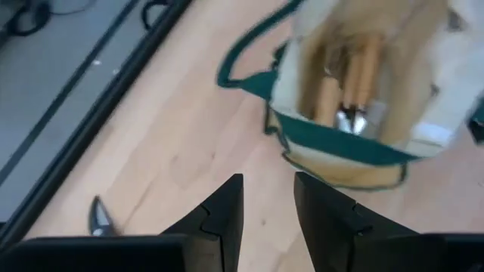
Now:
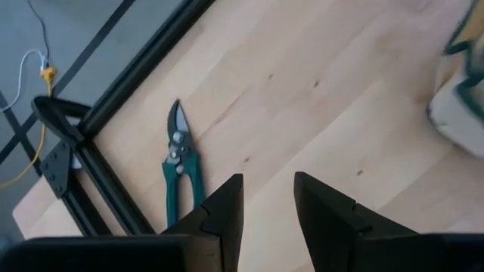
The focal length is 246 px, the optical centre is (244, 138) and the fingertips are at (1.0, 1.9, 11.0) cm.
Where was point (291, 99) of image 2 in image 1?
[196, 173]
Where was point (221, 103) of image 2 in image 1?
[137, 190]
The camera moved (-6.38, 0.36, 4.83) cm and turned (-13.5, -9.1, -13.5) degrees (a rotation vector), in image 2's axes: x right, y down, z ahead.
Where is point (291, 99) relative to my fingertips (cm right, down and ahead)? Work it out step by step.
Match in image 1: (196, 173)
Lens distortion: small
Without the rotation = (196, 173) rotated by (13.5, 9.1, 13.5) degrees = (236, 108)
Shift in x = 236 - 291 = -55 px
Pixels from centre = 236 - 244 = -8 px
Depth = (focal length * move right - pixels from centre * move ahead) / shift = (246 * (-6.38) - (-8) * 4.83) / (-55) = (-1569.48 - (-38.64)) / (-55) = -1530.84 / (-55) = 27.8 cm
Right of the camera = (x - centre x) * depth / focal length = (291 - 244) * 27.8 / 246 = 5.3 cm
Down from the camera = (y - centre y) * depth / focal length = (99 - 138) * 27.8 / 246 = -4.4 cm
Offset = (right, down, depth) - fingertips = (5.3, -4.4, 27.8) - (1.0, 1.9, 11.0) = (4.3, -6.3, 16.8) cm
Between the fingers? no
